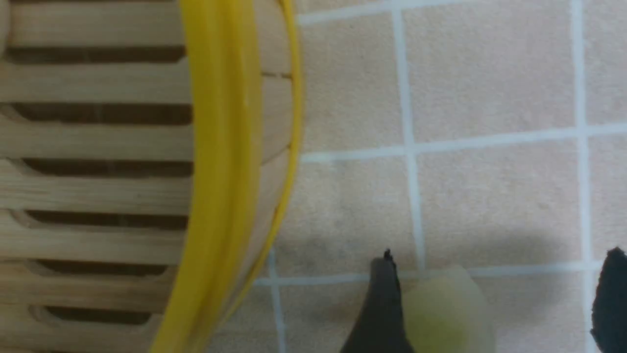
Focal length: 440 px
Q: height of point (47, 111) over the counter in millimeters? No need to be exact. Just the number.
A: 19
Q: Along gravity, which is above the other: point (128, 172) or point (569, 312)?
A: point (128, 172)
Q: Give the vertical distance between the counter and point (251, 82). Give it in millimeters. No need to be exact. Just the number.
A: 56
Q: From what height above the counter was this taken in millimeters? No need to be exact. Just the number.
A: 128
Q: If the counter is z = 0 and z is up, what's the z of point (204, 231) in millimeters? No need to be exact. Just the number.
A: 63
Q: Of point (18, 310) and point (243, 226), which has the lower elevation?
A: point (18, 310)
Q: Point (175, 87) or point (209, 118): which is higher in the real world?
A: point (209, 118)
